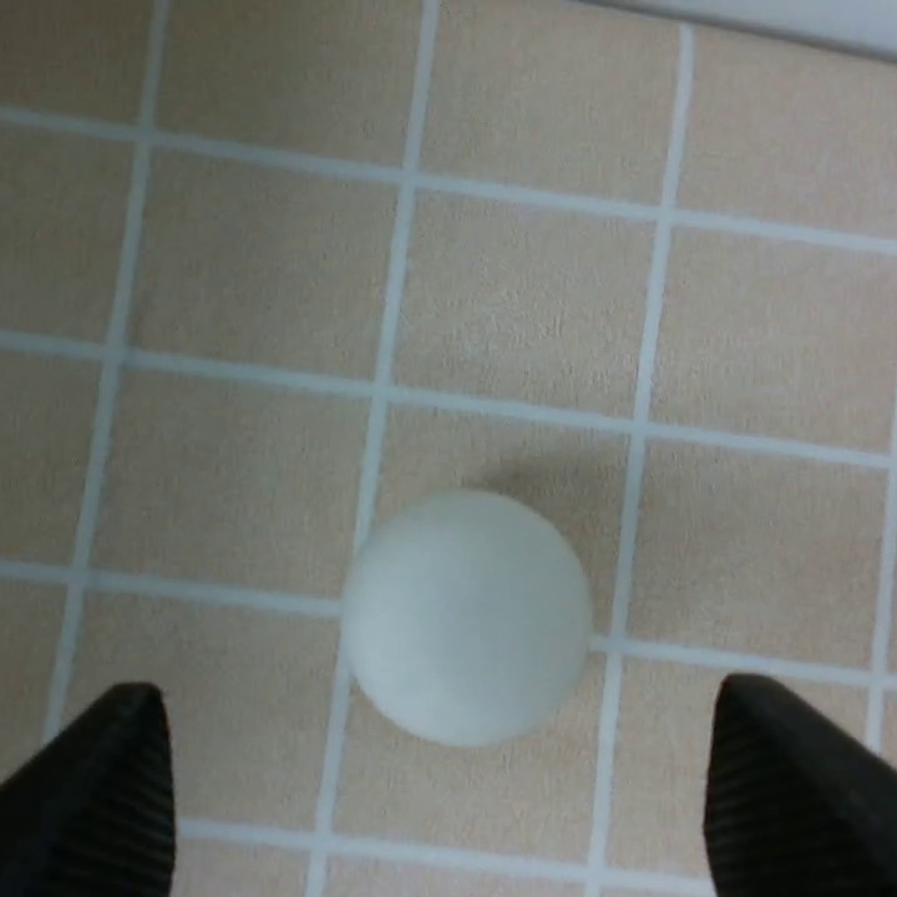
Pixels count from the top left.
1. Give the depth of the white table tennis ball relative to the camera.
A) 0.111 m
B) 0.240 m
C) 0.163 m
D) 0.075 m
C
2. Would a 0.02 m slot accommodate the white table tennis ball widthwise?
A) No
B) Yes
A
